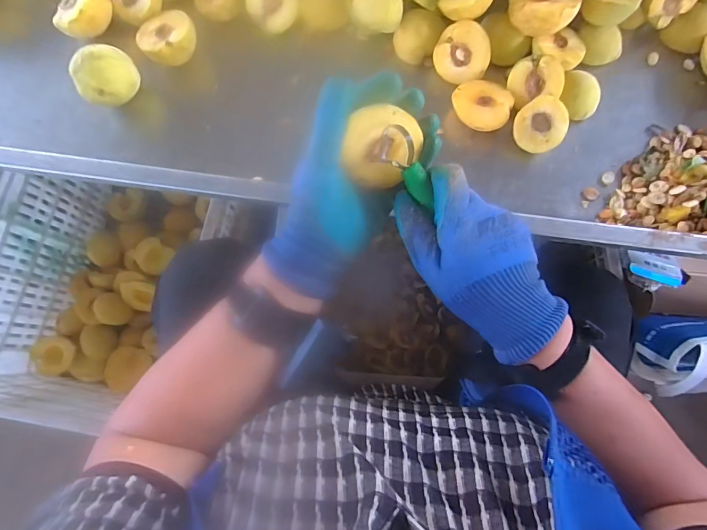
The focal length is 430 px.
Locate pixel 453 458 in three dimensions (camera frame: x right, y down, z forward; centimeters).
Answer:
(6.5, 12.5, 27.1)

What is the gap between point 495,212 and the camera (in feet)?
1.040

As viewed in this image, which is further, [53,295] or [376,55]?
[53,295]

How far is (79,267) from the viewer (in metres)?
0.884

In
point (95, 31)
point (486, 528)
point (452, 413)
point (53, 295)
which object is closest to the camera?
point (486, 528)

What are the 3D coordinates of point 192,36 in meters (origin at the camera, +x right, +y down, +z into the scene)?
(-0.197, -0.281, 0.535)

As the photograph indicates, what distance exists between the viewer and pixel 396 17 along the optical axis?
0.521 m

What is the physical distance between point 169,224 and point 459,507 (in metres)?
0.854

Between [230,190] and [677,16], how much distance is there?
60.9 centimetres

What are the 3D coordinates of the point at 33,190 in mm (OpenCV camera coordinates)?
(-541, -126, 755)

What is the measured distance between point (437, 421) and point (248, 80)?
497 millimetres

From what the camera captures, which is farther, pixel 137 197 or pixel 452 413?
pixel 137 197

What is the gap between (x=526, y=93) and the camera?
50.1 cm

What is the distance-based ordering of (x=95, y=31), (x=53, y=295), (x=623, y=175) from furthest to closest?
(x=53, y=295) → (x=95, y=31) → (x=623, y=175)

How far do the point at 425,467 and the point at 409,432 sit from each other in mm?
31

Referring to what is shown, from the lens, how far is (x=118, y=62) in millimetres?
511

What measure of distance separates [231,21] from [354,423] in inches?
20.79

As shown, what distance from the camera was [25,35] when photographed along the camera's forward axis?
0.597 metres

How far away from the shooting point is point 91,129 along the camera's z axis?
56.3 cm

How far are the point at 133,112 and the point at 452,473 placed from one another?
574mm

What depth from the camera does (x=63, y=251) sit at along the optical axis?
2.737 ft

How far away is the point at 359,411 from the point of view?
31.1 cm

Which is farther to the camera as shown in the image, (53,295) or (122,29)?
(53,295)
